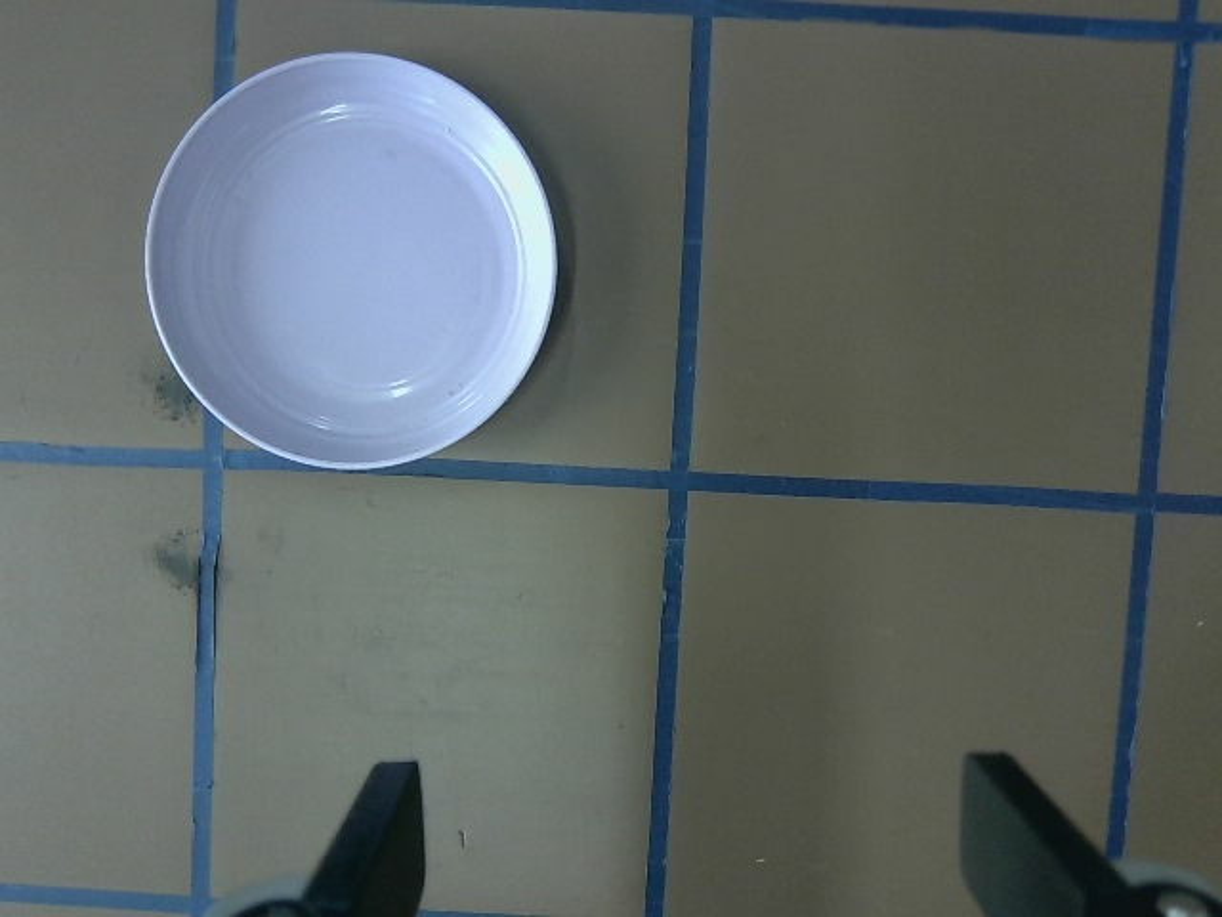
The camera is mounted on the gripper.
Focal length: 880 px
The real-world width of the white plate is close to twenty centimetres.
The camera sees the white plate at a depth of forty-five centimetres.
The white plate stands two centimetres high.
